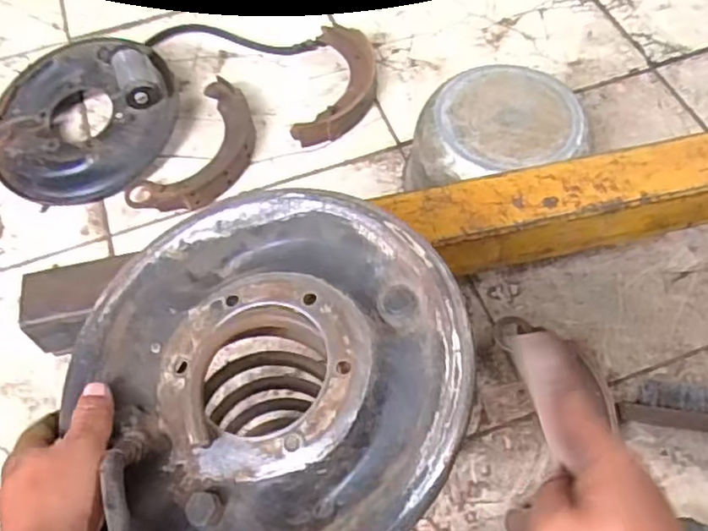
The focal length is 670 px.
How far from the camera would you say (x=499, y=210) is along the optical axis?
25.55 inches

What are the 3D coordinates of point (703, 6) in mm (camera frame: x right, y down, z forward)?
(525, -389, 1003)

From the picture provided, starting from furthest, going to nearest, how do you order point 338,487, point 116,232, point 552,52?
point 552,52, point 116,232, point 338,487

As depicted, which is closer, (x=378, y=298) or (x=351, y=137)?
(x=378, y=298)

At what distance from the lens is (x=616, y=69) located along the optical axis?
0.955 metres

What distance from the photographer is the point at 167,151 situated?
2.973 feet

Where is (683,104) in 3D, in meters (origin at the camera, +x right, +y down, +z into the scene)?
(0.454, -0.222, 0.919)

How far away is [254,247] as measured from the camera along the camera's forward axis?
500 mm

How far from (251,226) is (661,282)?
528 millimetres

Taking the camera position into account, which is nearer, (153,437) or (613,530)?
(613,530)

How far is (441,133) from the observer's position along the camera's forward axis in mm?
753

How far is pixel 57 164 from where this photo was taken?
884mm

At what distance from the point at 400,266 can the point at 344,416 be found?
4.29 inches

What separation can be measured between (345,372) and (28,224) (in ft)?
2.055

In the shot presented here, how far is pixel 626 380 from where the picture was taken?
73.4 cm

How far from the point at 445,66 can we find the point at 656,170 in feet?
1.305

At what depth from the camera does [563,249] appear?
688 millimetres

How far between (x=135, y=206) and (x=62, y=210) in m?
0.108

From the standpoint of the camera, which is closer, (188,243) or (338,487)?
(338,487)

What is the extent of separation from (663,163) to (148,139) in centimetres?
62.9

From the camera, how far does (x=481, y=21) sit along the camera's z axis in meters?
1.008

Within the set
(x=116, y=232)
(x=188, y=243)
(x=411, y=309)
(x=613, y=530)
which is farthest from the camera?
(x=116, y=232)

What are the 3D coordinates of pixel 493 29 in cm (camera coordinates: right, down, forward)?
(21.0, -35.4, 100.1)
